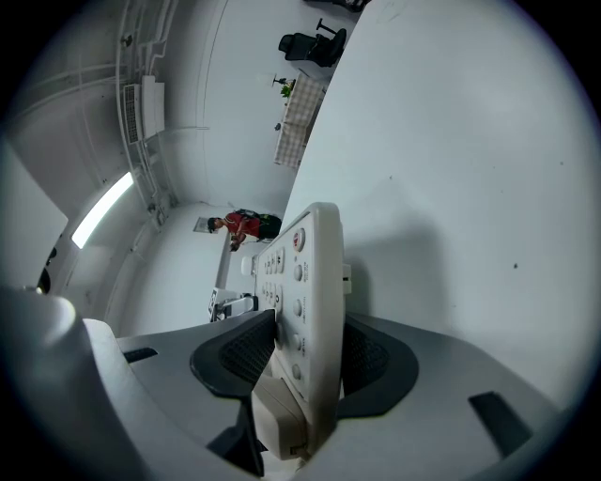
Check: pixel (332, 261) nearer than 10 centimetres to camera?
Yes.
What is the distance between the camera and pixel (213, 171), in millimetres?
~2638 millimetres.
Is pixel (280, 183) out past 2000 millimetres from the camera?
Yes.
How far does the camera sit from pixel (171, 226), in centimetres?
~237.1 centimetres.
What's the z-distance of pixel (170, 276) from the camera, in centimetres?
~191.2 centimetres.
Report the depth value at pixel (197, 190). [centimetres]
~295.2 centimetres.
